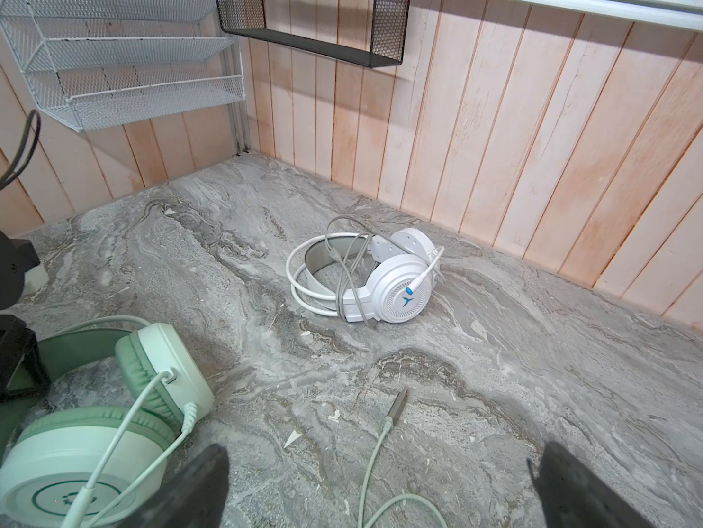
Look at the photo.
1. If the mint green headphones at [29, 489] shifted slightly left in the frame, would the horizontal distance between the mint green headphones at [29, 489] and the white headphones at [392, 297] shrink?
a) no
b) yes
a) no
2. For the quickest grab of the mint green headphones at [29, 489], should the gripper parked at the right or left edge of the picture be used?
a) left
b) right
a) left
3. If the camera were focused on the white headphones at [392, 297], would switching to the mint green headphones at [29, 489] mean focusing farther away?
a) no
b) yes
a) no
